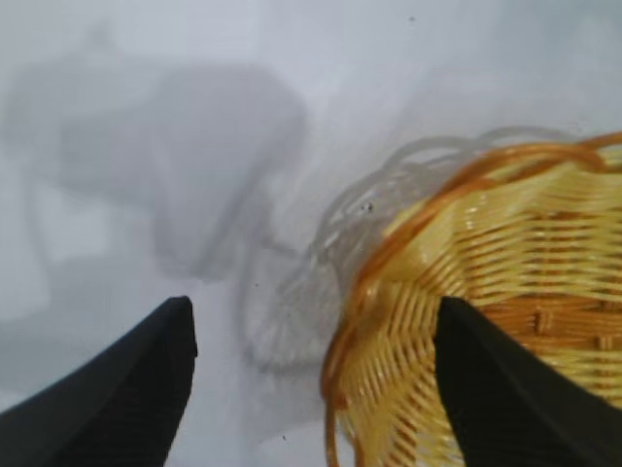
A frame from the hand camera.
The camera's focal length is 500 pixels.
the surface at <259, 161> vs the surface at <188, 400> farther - the surface at <259, 161>
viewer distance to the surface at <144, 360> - 3.5 inches
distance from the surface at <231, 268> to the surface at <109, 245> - 1.5 inches
